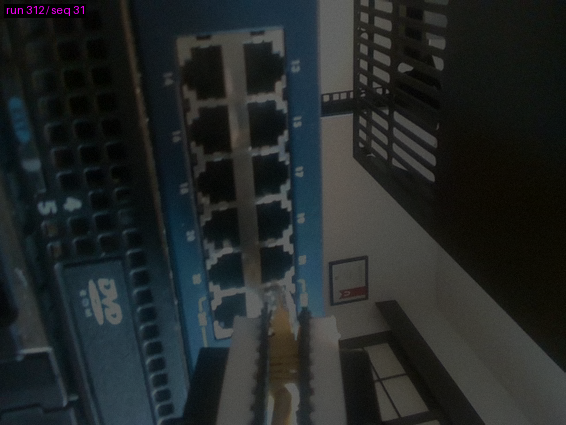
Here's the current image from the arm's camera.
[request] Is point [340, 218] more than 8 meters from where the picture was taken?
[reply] No.
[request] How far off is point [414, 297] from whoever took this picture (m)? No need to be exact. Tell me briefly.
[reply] It's about 4.4 meters away.
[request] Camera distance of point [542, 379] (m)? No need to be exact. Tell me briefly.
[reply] Looks like 3.0 meters.
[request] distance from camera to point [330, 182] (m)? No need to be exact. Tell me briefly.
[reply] Maybe 3.6 meters.
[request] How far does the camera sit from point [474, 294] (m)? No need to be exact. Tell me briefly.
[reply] It's roughly 3.7 meters from the lens.
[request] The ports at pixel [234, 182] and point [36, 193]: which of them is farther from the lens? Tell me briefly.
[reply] The ports at pixel [234, 182], I'd say.
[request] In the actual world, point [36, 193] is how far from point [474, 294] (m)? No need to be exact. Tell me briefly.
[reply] Best guess: 3.8 meters.
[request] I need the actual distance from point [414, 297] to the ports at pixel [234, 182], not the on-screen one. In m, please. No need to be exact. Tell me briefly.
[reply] Approximately 4.4 meters.
